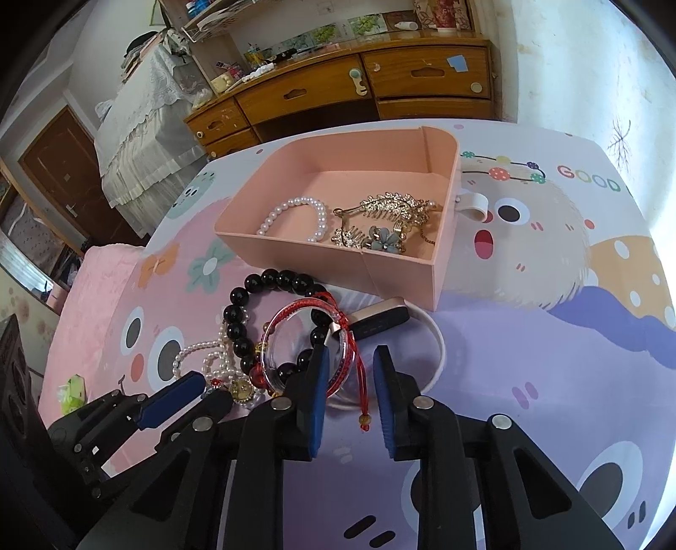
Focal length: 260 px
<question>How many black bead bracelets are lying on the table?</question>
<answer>Just one.</answer>
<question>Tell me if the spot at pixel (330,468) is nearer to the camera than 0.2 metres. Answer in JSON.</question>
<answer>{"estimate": true}</answer>
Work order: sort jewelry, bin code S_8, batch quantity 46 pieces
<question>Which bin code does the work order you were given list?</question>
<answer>The work order lists bin code S_8.</answer>
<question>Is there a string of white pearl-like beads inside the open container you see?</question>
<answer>Yes, there is.</answer>
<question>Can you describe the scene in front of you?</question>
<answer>My gripper is reaching over a table covered in a pastel cloth with cartoon faces, where several bracelets and other accessories lie in a pile. Behind them is an open container with more jewelry in it. Wooden drawers and a door can be seen further back in the room.</answer>
